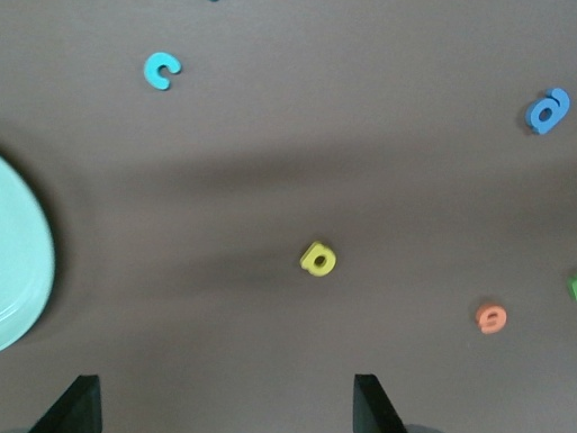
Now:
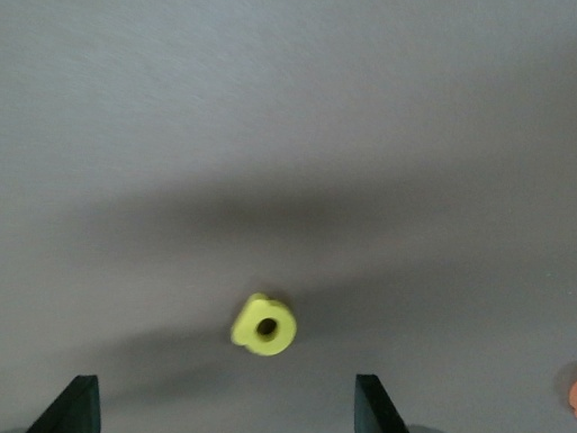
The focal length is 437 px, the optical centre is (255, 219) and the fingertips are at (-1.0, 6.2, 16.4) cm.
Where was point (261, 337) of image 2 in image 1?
[316, 265]
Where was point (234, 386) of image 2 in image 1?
[298, 291]
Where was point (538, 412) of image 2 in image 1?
[457, 322]
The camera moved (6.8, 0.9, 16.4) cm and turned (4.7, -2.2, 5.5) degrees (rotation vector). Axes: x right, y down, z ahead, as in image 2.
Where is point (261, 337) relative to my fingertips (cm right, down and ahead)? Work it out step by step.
Match in image 1: (316, 265)
Lens distortion: small
With the camera's turn undone = (316, 265) rotated by (-4.7, 2.2, -5.5) degrees = (340, 295)
Shift in x = 340 - 261 = 79 px
Pixels from centre = 340 - 255 = 85 px
Depth = (focal length * move right - pixels from centre * move ahead) / shift = (437 * 6.8 - 85 * 16.4) / 79 = (2971.6 - 1394) / 79 = 1577.6 / 79 = 20.0 cm
Right of the camera = (x - centre x) * depth / focal length = (261 - 255) * 20.0 / 437 = 0.3 cm
Down from the camera = (y - centre y) * depth / focal length = (337 - 219) * 20.0 / 437 = 5.4 cm
Offset = (right, down, depth) - fingertips = (0.3, 5.4, 20.0) - (-1.0, 6.2, 16.4) = (1.3, -0.8, 3.6) cm
Between the fingers? no
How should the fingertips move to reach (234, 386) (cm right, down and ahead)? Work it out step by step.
Match in image 1: (298, 291)
Lens distortion: small
With the camera's turn undone = (298, 291) rotated by (-4.7, 2.2, -5.5) degrees = (324, 323)
Shift in x = 324 - 234 = 90 px
Pixels from centre = 324 - 255 = 69 px
Depth = (focal length * move right - pixels from centre * move ahead) / shift = (437 * 6.8 - 69 * 16.4) / 90 = (2971.6 - 1131.6) / 90 = 1840 / 90 = 20.4 cm
Right of the camera = (x - centre x) * depth / focal length = (234 - 255) * 20.4 / 437 = -1.0 cm
Down from the camera = (y - centre y) * depth / focal length = (386 - 219) * 20.4 / 437 = 7.8 cm
Offset = (right, down, depth) - fingertips = (-1.0, 7.8, 20.4) - (-1.0, 6.2, 16.4) = (0.0, 1.6, 4.0) cm
Between the fingers? no
